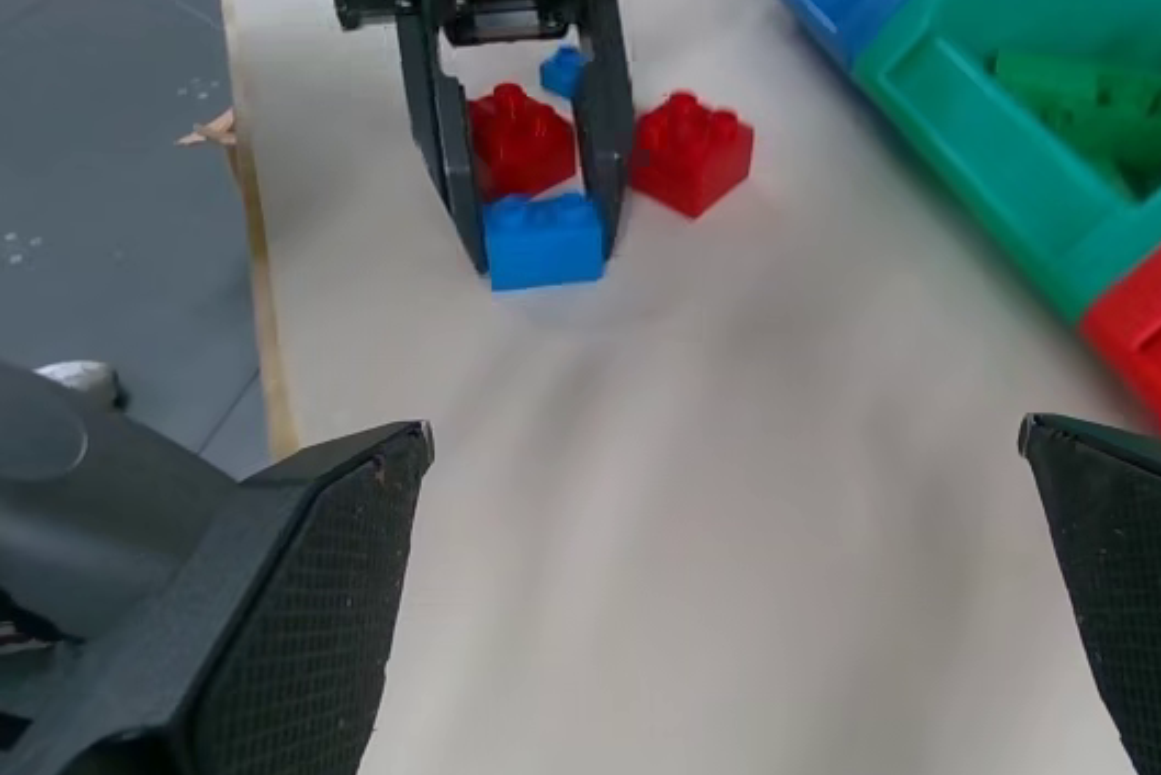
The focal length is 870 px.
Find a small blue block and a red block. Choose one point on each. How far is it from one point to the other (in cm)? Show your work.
Small blue block: pixel (549, 240), depth ≈ 23.1 cm
Red block: pixel (694, 148), depth ≈ 25.3 cm
Difference across the image ≈ 4.9 cm
Depth difference = 25.3 - 23.1 = 2.2 cm
Distance = sqrt(difference across the image^2 + depth difference^2) = sqrt(4.9^2 + 2.2^2) = 5.4 cm
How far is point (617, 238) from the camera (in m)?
0.256
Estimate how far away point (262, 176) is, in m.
0.263
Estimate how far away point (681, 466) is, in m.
0.206
